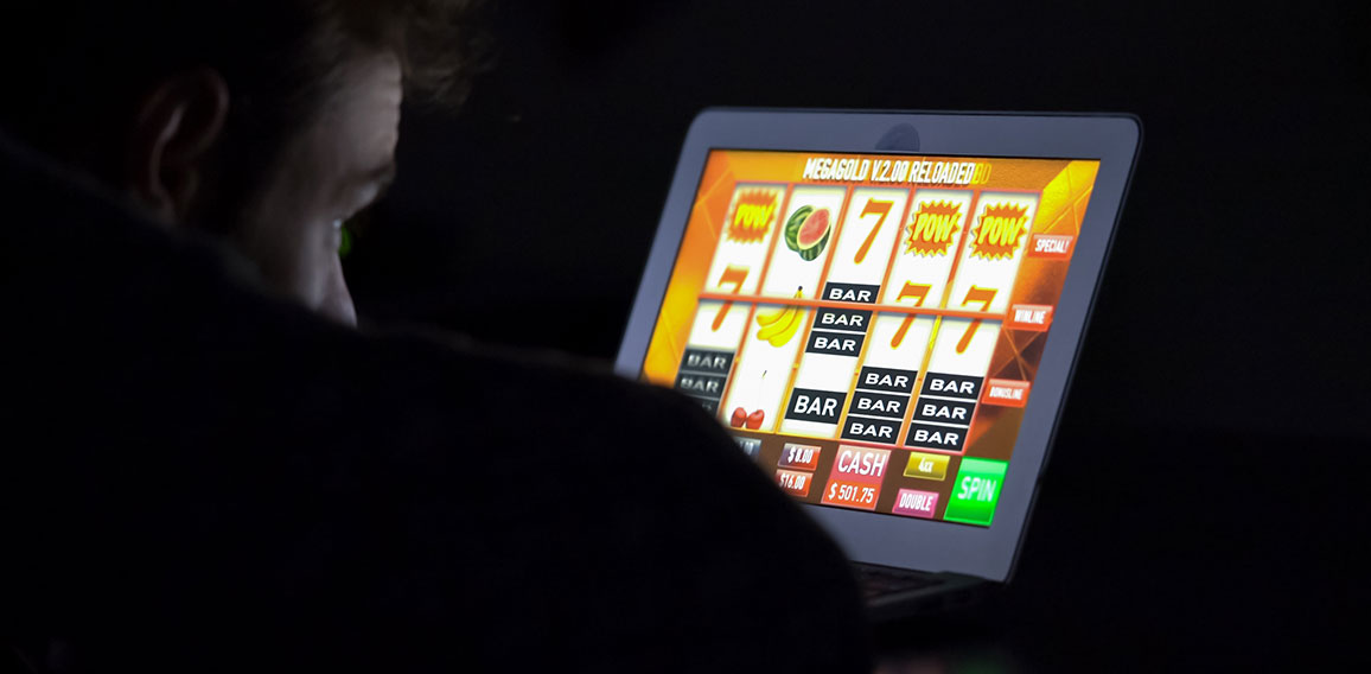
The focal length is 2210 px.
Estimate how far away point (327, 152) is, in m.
0.72
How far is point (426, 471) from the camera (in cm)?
59.5
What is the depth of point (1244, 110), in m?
1.18
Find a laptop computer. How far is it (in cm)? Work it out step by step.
Location: (887, 316)
Edge pixels: (850, 114), (932, 604)
Size in pixels = √((932 − 850)² + (604 − 114)²) = 497 px
Physical size ≈ 23.5 cm
Distance from the camera = focal length × physical size / size in pixels = 2210 × 23.5 / 497 = 104.5 cm
